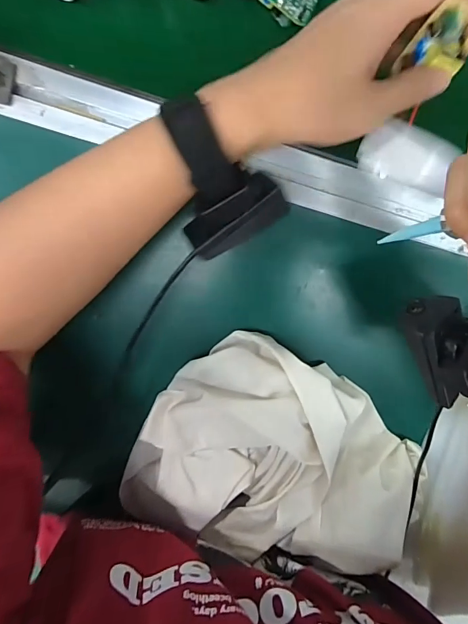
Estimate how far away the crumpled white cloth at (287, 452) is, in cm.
31.4
